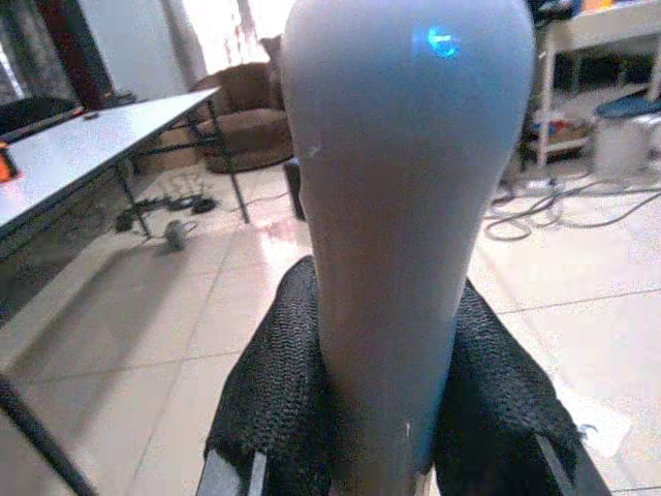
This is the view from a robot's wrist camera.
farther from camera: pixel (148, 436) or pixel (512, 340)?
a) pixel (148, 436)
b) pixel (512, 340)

a

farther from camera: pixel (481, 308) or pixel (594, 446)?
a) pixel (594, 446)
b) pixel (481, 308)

a

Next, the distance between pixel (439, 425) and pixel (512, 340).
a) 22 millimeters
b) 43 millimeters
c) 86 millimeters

a

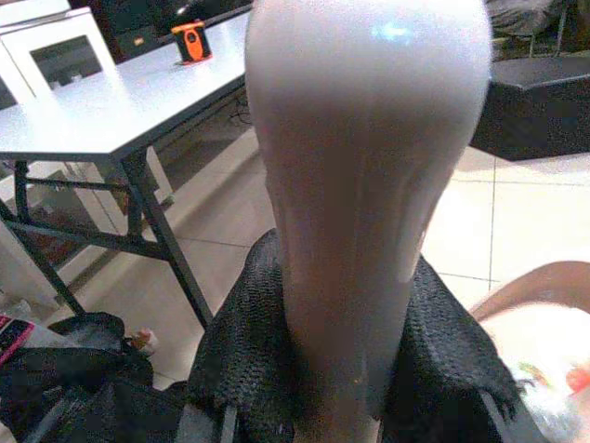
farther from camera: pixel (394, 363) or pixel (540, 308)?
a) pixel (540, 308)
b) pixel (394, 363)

a

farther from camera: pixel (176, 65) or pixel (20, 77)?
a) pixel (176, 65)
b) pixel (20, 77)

b

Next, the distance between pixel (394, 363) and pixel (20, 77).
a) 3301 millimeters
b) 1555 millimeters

b

